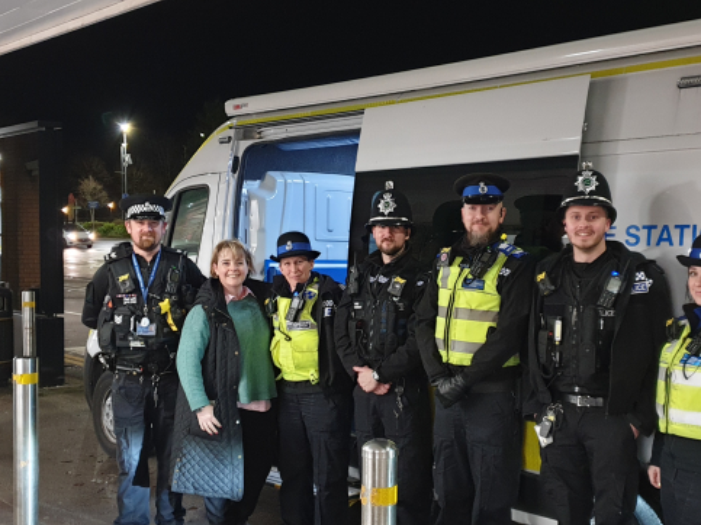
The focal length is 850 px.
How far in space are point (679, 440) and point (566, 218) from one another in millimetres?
1065

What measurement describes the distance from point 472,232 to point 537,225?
1.55ft

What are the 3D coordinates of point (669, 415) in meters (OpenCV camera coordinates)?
(1.29, 0.62, 3.34)

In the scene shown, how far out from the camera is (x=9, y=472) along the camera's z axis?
21.3ft

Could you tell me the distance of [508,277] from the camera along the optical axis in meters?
3.95

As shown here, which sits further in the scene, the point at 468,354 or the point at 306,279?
the point at 306,279

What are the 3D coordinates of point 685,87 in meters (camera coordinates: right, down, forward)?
(1.52, -0.80, 3.80)

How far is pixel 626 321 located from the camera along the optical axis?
3532 mm

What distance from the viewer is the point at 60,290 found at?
375 inches

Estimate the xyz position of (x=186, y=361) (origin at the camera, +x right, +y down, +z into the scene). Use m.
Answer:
(-0.90, 0.55, 4.76)

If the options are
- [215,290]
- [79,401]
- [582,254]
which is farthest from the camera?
[79,401]

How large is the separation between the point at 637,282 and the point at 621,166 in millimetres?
701

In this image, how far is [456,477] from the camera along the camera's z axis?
13.3 feet

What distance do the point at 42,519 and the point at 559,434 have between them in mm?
3459

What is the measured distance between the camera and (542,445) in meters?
3.76

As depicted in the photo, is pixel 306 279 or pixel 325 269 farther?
pixel 325 269

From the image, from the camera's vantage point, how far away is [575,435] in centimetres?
366

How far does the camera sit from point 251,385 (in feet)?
16.0

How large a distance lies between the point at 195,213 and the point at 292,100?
146 cm

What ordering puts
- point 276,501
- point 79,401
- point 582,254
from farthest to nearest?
1. point 79,401
2. point 276,501
3. point 582,254

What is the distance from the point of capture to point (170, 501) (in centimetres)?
511

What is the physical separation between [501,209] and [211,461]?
216cm
